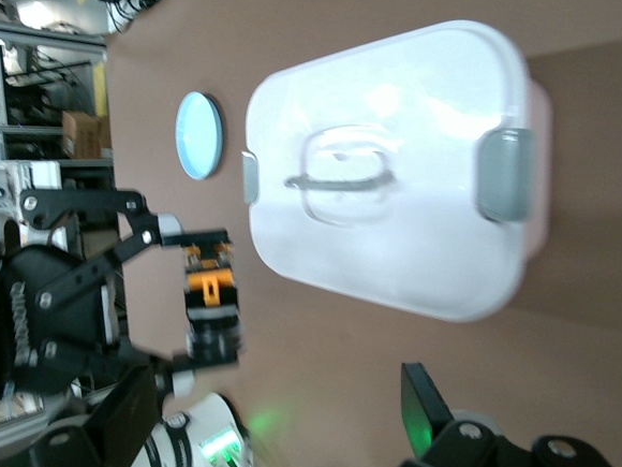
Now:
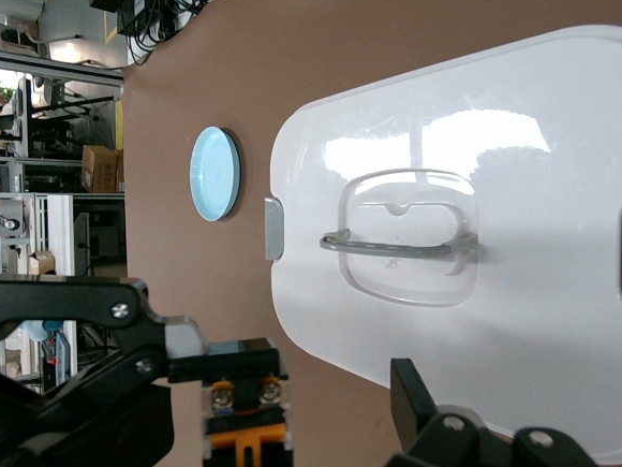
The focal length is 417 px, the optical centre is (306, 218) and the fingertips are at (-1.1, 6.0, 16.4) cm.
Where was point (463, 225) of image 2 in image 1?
[385, 166]
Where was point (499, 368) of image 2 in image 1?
[406, 265]
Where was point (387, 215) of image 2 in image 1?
[334, 161]
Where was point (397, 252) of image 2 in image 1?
[341, 187]
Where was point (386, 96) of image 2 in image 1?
[332, 68]
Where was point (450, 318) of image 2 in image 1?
[377, 233]
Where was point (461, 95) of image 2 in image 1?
[382, 68]
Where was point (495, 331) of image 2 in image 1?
[405, 239]
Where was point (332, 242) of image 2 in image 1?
[296, 182]
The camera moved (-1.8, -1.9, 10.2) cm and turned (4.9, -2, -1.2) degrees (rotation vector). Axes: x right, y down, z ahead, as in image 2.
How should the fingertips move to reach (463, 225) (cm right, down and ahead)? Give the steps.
Match in image 1: (385, 166)
Lens distortion: small
Corrected for the turn = (385, 166) rotated by (-4.9, 2, 1.2) degrees = (400, 203)
Shift in x = 400 - 463 = -63 px
Pixels from centre = 400 - 306 = 94 px
Depth = (focal length * move right - pixels from centre * move ahead) / shift = (417 * (-1.8) - 94 * 10.2) / (-63) = (-750.6 - 958.8) / (-63) = -1709.4 / (-63) = 27.1 cm
Right of the camera = (x - centre x) * depth / focal length = (463 - 306) * 27.1 / 417 = 10.2 cm
Down from the camera = (y - centre y) * depth / focal length = (225 - 218) * 27.1 / 417 = 0.5 cm
Offset = (right, down, depth) - fingertips = (10.2, 0.5, 27.1) - (-1.1, 6.0, 16.4) = (11.3, -5.5, 10.7) cm
Is that point where the fingertips would close? no
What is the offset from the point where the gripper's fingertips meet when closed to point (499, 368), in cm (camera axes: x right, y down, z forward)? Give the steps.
Match in image 1: (406, 265)
Lens distortion: small
Corrected for the turn = (406, 265) rotated by (-4.9, 2, 1.2) degrees = (422, 304)
Shift in x = 422 - 499 = -77 px
Pixels from centre = 422 - 306 = 116 px
Depth = (focal length * move right - pixels from centre * move ahead) / shift = (417 * (-1.8) - 116 * 10.2) / (-77) = (-750.6 - 1183.2) / (-77) = -1933.8 / (-77) = 25.1 cm
Right of the camera ≈ 11.8 cm
Down from the camera ≈ 9.1 cm
Offset = (right, down, depth) - fingertips = (11.8, 9.1, 25.1) - (-1.1, 6.0, 16.4) = (12.9, 3.1, 8.7) cm
Is that point where the fingertips would close? no
